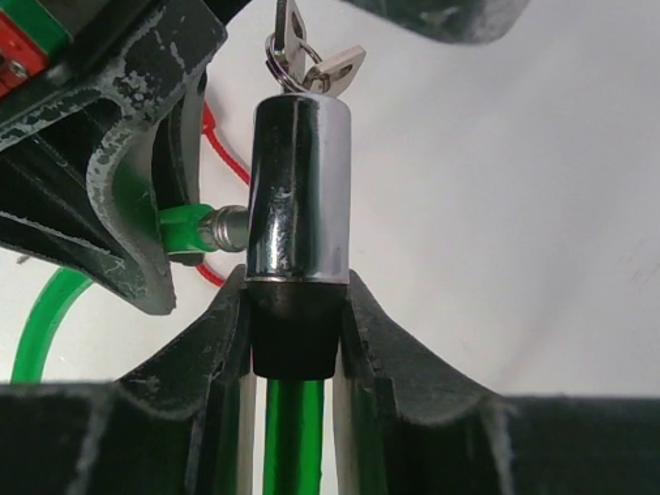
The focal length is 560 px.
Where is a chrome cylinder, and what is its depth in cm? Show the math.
Position in the image: (298, 252)
Endpoints: (297, 280), (300, 92)
Apparent size = √((300 - 297)² + (280 - 92)²) = 188 px
Physical size ≈ 3.9 cm
Depth = focal length · physical size / apparent size = 560 · 3.9 / 188 = 11.6 cm
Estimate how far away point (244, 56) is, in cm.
40.1
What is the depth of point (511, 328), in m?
0.353
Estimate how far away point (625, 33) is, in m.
0.417
